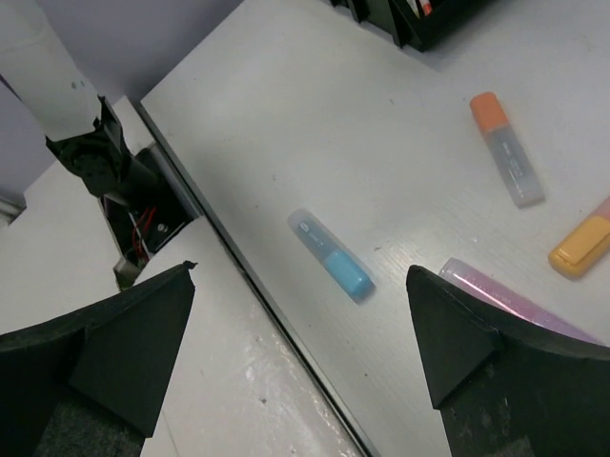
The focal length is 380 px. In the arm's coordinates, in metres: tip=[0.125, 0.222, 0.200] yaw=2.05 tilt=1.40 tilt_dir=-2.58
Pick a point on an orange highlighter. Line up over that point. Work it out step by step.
Orange highlighter: at (585, 245)
Where the gripper would land: (411, 354)
Error right in the picture: about 0.135 m
Error up in the picture: about 0.062 m
Picture right, in the arm's axes = (cos(yaw), sin(yaw)) = (cos(2.05), sin(2.05)) = (-0.461, 0.887)
Picture up, in the arm's axes = (-sin(yaw), cos(yaw)) = (-0.887, -0.461)
Move = error right * picture right + error up * picture up = 0.135 * (-0.461, 0.887) + 0.062 * (-0.887, -0.461) = (-0.117, 0.091) m
Goal = tip + move = (0.125, 0.222) + (-0.117, 0.091) = (0.008, 0.313) m
Length of the move = sqrt((-0.117)^2 + 0.091^2) = 0.148 m
Lined up before the move (within 0.02 m)? 0.148 >= 0.02, so no
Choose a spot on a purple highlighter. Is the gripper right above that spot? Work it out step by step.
Purple highlighter: at (456, 271)
Where the gripper would land: (411, 354)
Error right in the picture: about 0.046 m
Error up in the picture: about 0.057 m
Picture right, in the arm's axes = (cos(yaw), sin(yaw)) = (cos(2.05), sin(2.05)) = (-0.461, 0.887)
Picture up, in the arm's axes = (-sin(yaw), cos(yaw)) = (-0.887, -0.461)
Move = error right * picture right + error up * picture up = 0.046 * (-0.461, 0.887) + 0.057 * (-0.887, -0.461) = (-0.072, 0.015) m
Goal = tip + move = (0.125, 0.222) + (-0.072, 0.015) = (0.053, 0.237) m
Length of the move = sqrt((-0.072)^2 + 0.015^2) = 0.074 m
Lined up (within 0.02 m)? 0.074 >= 0.02, so no
